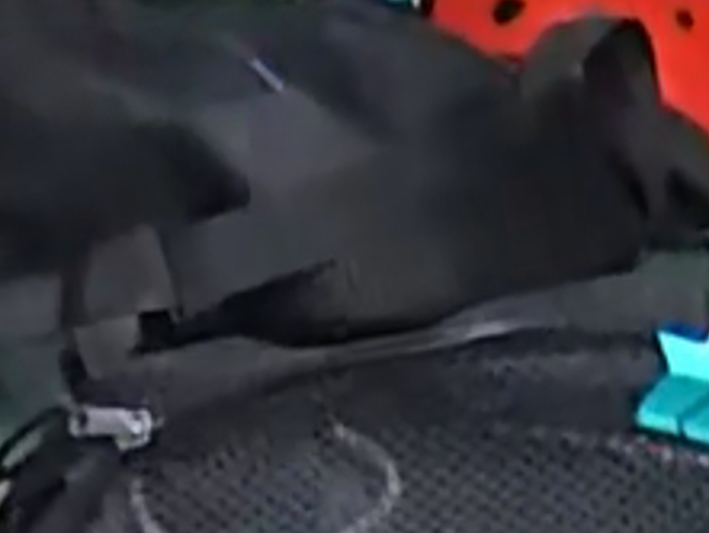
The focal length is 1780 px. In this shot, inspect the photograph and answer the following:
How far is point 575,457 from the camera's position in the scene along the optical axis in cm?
45.7

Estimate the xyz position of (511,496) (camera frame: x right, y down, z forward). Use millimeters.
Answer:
(39, 58, 456)

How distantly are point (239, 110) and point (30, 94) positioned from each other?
12.6cm

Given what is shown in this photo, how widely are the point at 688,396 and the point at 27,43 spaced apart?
293mm

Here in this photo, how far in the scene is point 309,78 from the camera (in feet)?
1.85

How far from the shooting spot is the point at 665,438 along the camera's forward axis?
45.2 cm

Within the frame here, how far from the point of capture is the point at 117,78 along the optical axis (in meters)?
0.62

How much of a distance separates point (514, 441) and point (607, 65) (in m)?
0.18

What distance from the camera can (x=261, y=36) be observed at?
56.7cm

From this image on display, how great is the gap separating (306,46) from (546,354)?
0.16 metres

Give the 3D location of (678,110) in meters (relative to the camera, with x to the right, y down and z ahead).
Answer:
(0.109, -0.053, 0.618)

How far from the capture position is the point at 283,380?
18.06 inches

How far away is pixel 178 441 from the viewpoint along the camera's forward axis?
17.75 inches

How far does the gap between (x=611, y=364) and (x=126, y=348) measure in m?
0.15

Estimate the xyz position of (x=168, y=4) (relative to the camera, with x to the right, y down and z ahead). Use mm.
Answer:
(-62, -88, 595)

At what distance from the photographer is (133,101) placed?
2.036 ft

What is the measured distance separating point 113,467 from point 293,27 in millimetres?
184

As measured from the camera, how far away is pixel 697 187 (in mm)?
630
